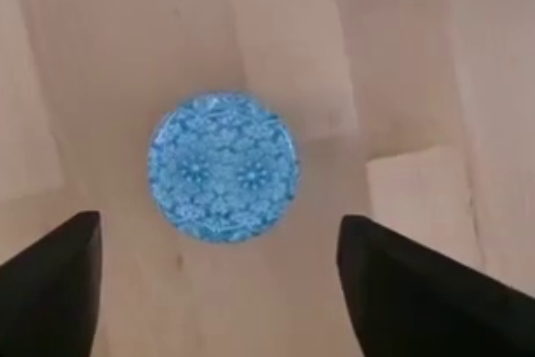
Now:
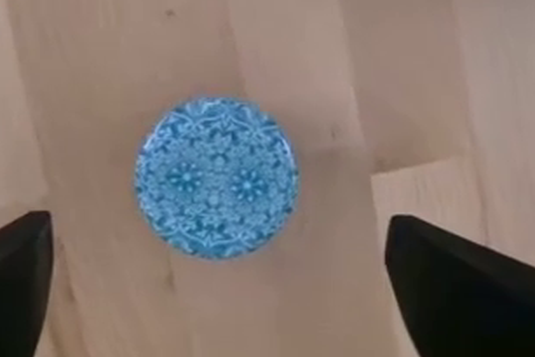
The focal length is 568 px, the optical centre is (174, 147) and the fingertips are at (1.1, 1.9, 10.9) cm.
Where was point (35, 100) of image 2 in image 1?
[50, 97]
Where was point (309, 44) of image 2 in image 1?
[308, 39]
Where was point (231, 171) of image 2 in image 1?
[237, 162]
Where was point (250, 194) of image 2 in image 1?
[254, 183]
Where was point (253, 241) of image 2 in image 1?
[258, 226]
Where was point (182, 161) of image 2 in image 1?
[191, 153]
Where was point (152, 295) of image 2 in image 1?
[164, 276]
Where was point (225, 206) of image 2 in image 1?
[231, 194]
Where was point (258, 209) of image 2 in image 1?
[262, 197]
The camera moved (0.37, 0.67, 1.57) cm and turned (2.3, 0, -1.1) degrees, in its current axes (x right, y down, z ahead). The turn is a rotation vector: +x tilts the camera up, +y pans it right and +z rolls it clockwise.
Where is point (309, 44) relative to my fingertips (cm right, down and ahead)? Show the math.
Same point in image 1: (308, 39)
Lens distortion: small
Corrected for the turn = (308, 39) rotated by (-2.3, 0, 1.1) degrees = (309, 65)
Disparity in y = 65 − 44 = 21 px
Pixels from centre = 65 − 147 = -82 px
Depth = (focal length × move down − pixels from centre × move ahead) ÷ disparity = (568 × 0.67 − (-82) × 1.57) ÷ 21 = (380.56 − (-128.74)) ÷ 21 = 509.3 ÷ 21 = 24.3 cm
Right of the camera = (x − centre x) × depth ÷ focal length = (309 − 174) × 24.3 ÷ 568 = 5.8 cm
Down from the camera = (y − centre y) × depth ÷ focal length = (44 − 147) × 24.3 ÷ 568 = -4.4 cm
From the fingertips = (right, down, depth) − fingertips = (5.8, -4.4, 24.3) − (1.1, 1.9, 10.9) = (4.7, -6.3, 13.4) cm
Between the fingers? no
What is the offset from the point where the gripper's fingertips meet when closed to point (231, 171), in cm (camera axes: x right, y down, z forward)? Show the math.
Same point in image 1: (237, 162)
Lens distortion: small
Corrected for the turn = (237, 162) rotated by (-2.3, 0, 1.1) degrees = (237, 186)
Disparity in y = 186 − 171 = 15 px
Pixels from centre = 186 − 147 = 39 px
Depth = (focal length × move down − pixels from centre × move ahead) ÷ disparity = (568 × 0.67 − 39 × 1.57) ÷ 15 = (380.56 − 61.23) ÷ 15 = 319.33 ÷ 15 = 21.3 cm
Right of the camera = (x − centre x) × depth ÷ focal length = (231 − 174) × 21.3 ÷ 568 = 2.1 cm
Down from the camera = (y − centre y) × depth ÷ focal length = (171 − 147) × 21.3 ÷ 568 = 0.9 cm
From the fingertips = (right, down, depth) − fingertips = (2.1, 0.9, 21.3) − (1.1, 1.9, 10.9) = (1.0, -1.0, 10.4) cm
Between the fingers? no
